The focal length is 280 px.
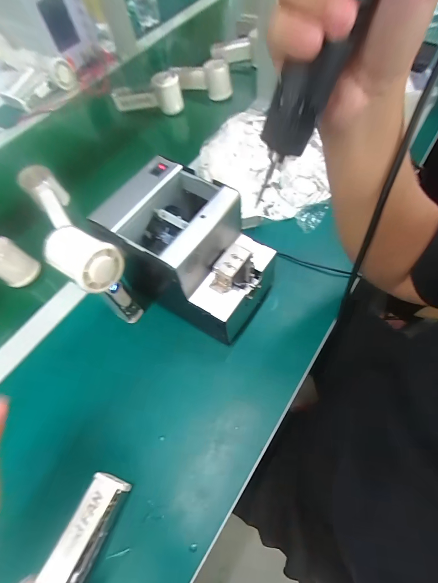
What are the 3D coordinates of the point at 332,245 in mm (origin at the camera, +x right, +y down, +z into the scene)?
(191, -68, 460)

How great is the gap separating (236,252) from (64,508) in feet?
1.156

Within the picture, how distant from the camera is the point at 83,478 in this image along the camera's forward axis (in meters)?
0.317

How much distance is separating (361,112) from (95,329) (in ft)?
1.244

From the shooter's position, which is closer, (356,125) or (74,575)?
(356,125)

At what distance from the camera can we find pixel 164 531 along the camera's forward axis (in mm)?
282

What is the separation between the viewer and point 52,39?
0.768 metres

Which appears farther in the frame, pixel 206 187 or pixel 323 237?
pixel 323 237

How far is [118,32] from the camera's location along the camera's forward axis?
0.857 meters

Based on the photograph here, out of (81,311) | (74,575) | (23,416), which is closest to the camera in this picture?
(74,575)

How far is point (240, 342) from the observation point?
40.5cm

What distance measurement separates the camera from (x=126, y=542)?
0.281 metres

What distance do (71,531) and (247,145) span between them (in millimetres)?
599

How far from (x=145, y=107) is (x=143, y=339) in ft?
1.903

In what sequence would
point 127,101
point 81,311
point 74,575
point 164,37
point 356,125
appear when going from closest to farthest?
point 356,125 → point 74,575 → point 81,311 → point 127,101 → point 164,37

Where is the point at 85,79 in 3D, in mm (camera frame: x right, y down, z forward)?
(-324, -509, 813)

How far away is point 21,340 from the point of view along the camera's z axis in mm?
434

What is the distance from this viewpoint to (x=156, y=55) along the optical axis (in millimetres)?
1056

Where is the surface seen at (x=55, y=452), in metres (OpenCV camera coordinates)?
(-0.194, 0.198, 0.329)

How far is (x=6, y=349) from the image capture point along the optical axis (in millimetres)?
424

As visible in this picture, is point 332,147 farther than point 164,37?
No

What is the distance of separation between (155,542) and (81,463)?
0.126 meters

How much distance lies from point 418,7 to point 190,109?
2.226 ft
